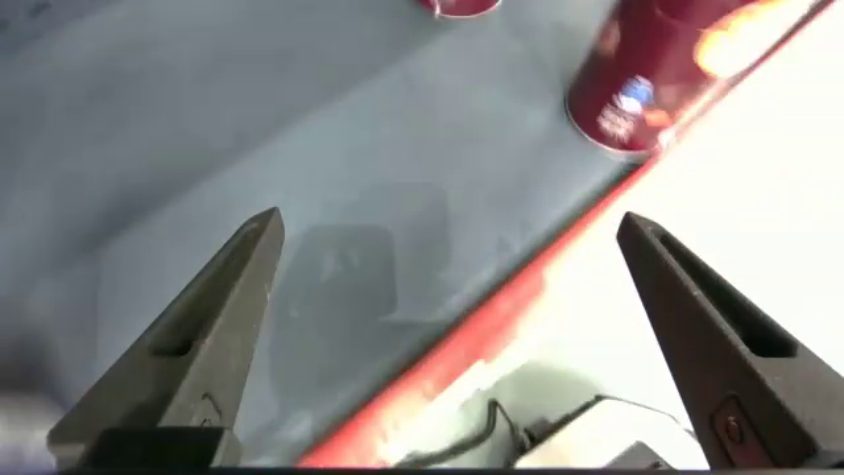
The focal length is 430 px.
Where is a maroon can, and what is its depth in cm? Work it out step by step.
Pixel: (640, 83)
Endpoints: (600, 31), (709, 91)
Size in the image = √((709 − 600)² + (91 − 31)²) = 124 px
Actual size ≈ 5.8 cm
Distance from the camera = focal length × actual size / size in the image = 430 × 5.8 / 124 = 20.1 cm
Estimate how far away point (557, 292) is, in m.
0.222
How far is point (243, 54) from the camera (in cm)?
26.8
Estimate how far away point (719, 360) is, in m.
0.082
